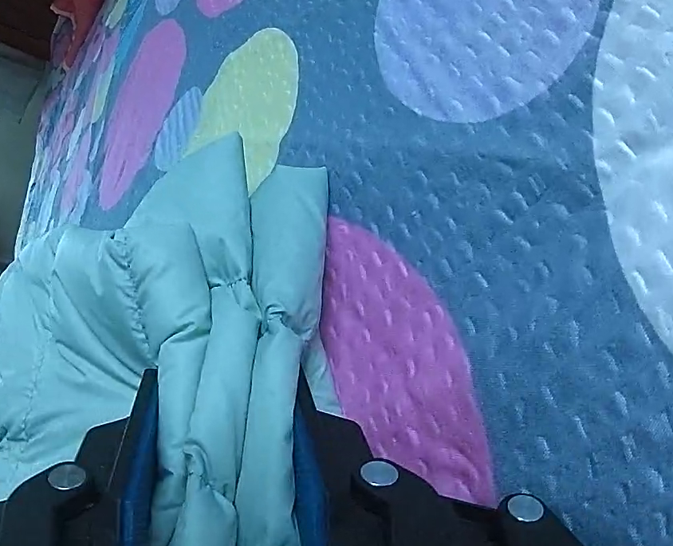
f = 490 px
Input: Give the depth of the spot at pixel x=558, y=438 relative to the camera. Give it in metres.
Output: 0.076 metres
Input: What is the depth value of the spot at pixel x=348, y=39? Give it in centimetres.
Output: 14.7 centimetres
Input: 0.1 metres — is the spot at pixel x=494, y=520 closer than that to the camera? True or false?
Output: True
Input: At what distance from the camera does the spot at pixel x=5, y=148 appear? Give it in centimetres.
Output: 172.6 centimetres
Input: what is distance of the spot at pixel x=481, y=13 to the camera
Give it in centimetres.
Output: 10.5 centimetres
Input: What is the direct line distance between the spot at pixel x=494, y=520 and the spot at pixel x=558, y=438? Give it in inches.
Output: 0.7 inches
